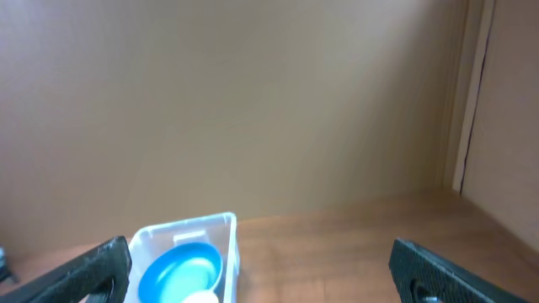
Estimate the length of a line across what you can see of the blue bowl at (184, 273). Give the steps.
True size ≈ 19.5 cm
Edge pixels: (139, 286), (221, 260)
Size in the image = √((221 - 139)² + (286 - 260)²) = 86 px
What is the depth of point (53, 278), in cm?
6.3
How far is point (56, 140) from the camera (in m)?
0.79
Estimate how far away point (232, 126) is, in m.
0.78
